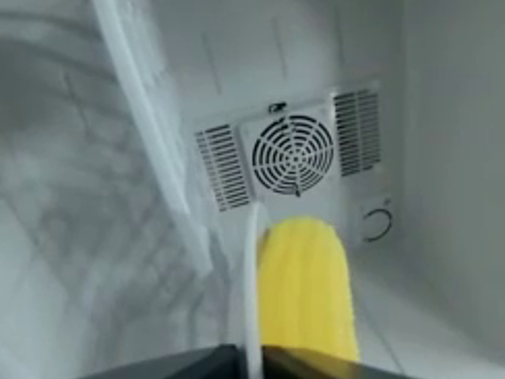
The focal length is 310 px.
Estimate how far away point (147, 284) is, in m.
0.340
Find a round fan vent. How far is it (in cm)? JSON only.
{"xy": [294, 148], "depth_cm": 28.6}
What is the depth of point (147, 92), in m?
0.094
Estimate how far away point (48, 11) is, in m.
0.174
